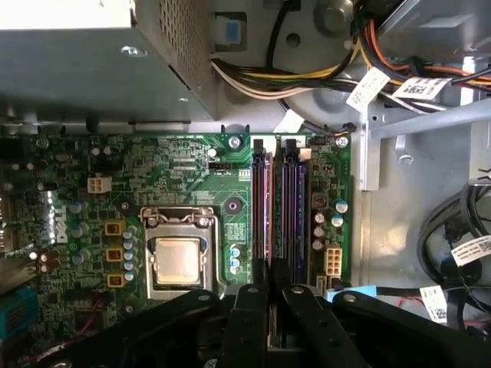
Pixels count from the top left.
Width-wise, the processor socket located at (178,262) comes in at 3.1cm.
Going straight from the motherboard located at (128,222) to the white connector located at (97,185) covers 3.2cm.
